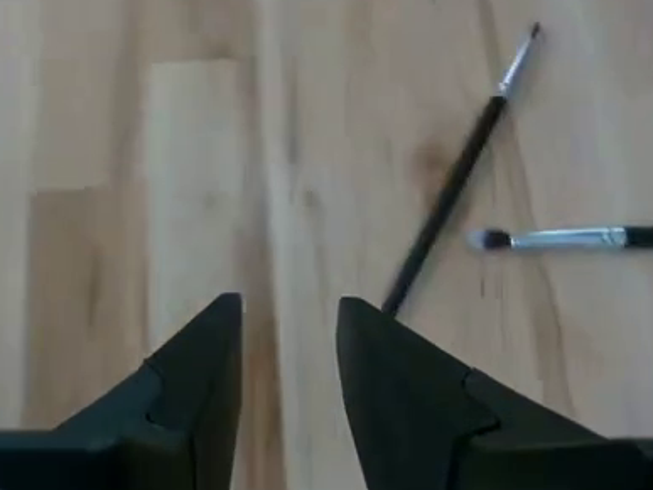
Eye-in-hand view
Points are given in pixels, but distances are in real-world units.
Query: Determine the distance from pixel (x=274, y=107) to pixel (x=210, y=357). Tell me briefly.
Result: Roughly 14.7 cm.
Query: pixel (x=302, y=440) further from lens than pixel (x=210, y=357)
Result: Yes.
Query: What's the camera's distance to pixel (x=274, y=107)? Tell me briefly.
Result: Roughly 20.6 cm from the viewpoint.
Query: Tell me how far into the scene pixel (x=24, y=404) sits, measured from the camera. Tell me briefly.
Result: Somewhere near 17.2 cm.
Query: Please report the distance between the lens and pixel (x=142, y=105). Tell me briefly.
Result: Close to 19.9 cm.
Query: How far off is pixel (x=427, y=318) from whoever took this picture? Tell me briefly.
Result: Approximately 19.7 cm.
